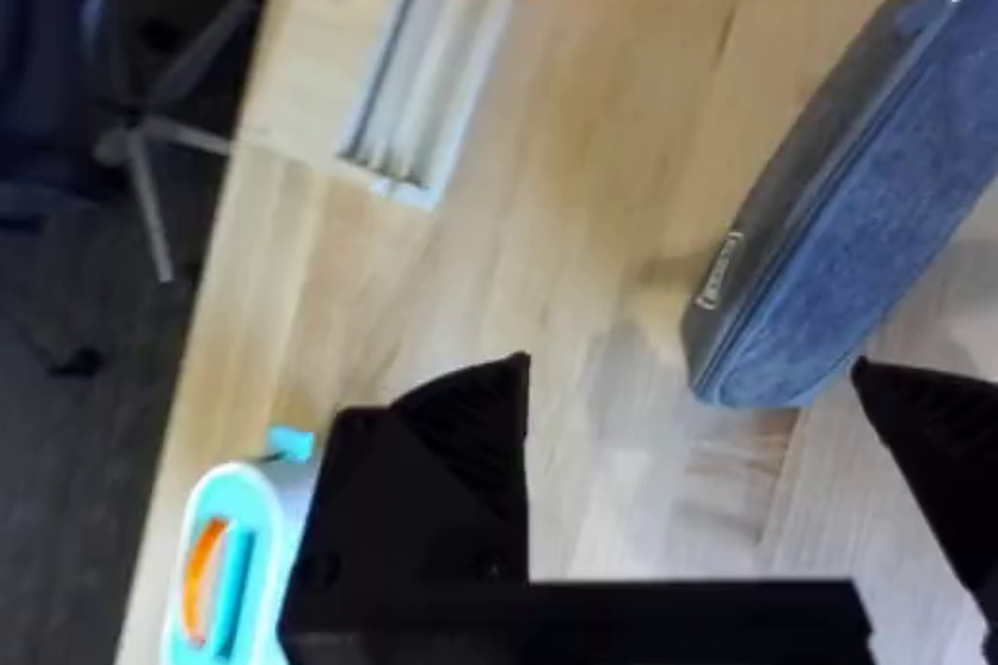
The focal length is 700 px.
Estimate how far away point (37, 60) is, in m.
1.044
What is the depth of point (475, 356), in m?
0.422
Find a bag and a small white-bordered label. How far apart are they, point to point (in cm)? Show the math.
Bag: pixel (948, 75), depth ≈ 26.1 cm
Small white-bordered label: pixel (710, 295), depth ≈ 31.4 cm
Gap across the image ≈ 10.9 cm
Depth gap = 31.4 - 26.1 = 5.3 cm
Total distance = √(gap across the image² + depth gap²) = √(10.9² + 5.3²) = 12.1 cm
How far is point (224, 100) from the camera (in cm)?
150.7
